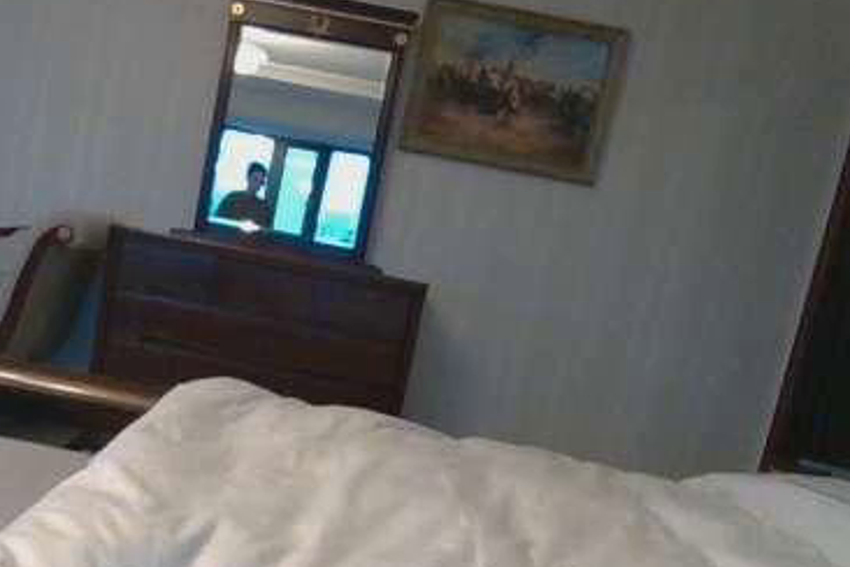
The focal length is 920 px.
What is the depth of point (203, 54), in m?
3.659
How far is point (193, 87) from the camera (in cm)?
367.8
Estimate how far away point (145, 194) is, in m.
3.748
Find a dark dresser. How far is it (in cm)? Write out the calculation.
Location: (310, 328)
Endpoints: (104, 301), (415, 338)
Apparent span = √((415 − 104)² + (338 − 301)²) = 313 px
Real span ≈ 113.7 cm
Depth = focal length × real span / apparent span = 920 × 113.7 / 313 = 334.2 cm
